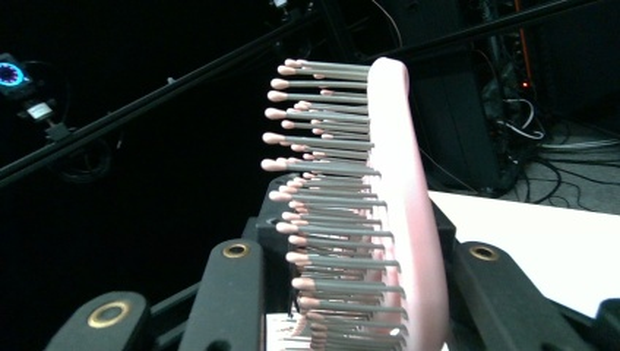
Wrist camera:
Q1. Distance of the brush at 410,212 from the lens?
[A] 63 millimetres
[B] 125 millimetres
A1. A

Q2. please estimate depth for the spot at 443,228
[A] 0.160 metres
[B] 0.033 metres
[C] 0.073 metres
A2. C

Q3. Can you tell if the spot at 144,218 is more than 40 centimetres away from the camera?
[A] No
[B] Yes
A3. B

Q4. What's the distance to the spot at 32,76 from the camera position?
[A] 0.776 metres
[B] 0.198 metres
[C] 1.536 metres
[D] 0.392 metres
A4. A

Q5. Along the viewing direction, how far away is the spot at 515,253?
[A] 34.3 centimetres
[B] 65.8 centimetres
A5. A

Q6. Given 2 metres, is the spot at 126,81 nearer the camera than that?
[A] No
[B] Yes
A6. B

